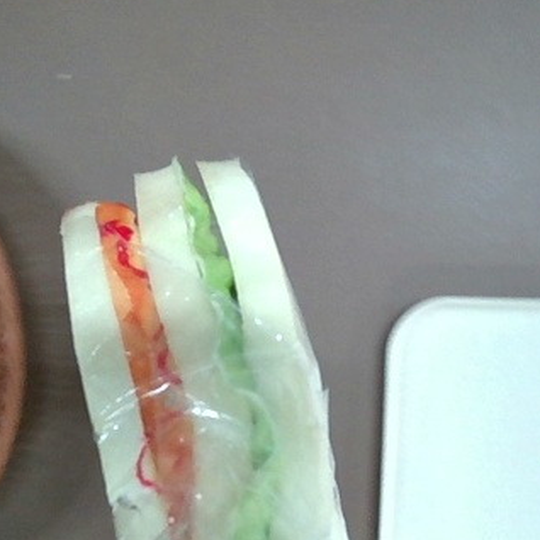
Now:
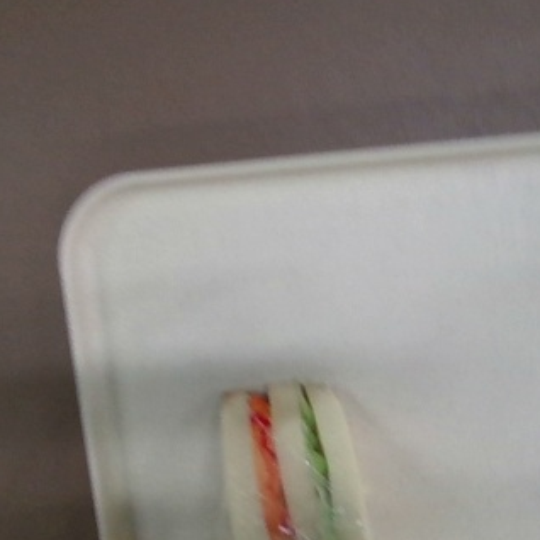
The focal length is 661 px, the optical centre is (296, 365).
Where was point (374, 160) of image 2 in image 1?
out of view
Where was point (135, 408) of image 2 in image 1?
[413, 450]
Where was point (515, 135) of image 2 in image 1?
out of view
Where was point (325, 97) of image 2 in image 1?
out of view
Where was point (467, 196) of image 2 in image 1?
out of view
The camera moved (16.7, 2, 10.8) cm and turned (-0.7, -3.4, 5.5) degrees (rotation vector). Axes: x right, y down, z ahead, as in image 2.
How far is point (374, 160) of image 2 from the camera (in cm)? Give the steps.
In image 1: out of view, so can't triangulate
Depth by eye ≈ 25.7 cm
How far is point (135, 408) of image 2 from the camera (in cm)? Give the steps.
In image 1: (413, 450)
Lens distortion: small
Corrected for the turn = (413, 450) rotated by (0.7, 3.4, -5.5) degrees = (461, 429)
Shift in x = 461 - 135 = 326 px
Pixels from centre = 461 - 296 = 165 px
Depth = (focal length * move right - pixels from centre * move ahead) / shift = (661 * 16.7 - 165 * 10.8) / 326 = (11038.7 - 1782) / 326 = 9256.7 / 326 = 28.4 cm
